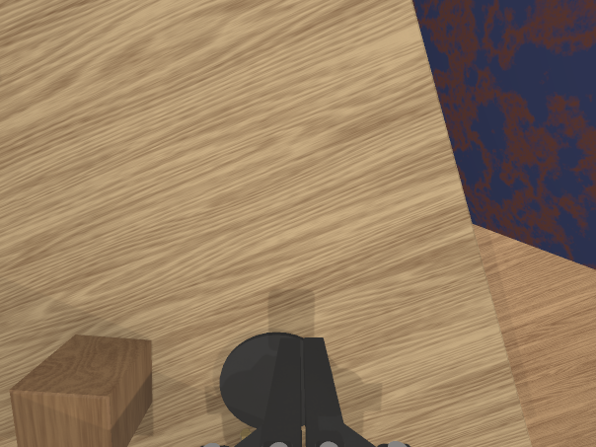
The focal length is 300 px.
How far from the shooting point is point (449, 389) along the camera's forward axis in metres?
0.25

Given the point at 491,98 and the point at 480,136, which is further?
the point at 480,136

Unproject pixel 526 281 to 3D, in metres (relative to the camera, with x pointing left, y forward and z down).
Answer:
(-0.833, 1.086, 0.213)

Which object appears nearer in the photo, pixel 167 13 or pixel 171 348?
pixel 167 13

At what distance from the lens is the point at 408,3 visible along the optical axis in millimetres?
186

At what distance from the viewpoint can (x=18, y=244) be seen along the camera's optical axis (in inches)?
8.41

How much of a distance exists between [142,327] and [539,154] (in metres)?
0.69

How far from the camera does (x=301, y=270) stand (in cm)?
22.4

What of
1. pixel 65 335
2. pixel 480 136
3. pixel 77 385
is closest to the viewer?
pixel 77 385

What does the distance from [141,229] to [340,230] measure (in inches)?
5.69

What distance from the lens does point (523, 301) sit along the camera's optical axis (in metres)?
1.10

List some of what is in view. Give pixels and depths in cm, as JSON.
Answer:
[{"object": "block", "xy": [83, 401], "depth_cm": 17.6}]

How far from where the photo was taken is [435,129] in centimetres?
20.3

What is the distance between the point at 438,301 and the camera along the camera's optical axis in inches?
9.15

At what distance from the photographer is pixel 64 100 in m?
0.19

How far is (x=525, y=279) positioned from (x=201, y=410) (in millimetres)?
1235

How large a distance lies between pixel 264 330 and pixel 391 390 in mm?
120

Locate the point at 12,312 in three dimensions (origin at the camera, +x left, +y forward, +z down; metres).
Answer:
(0.219, 0.225, 0.068)
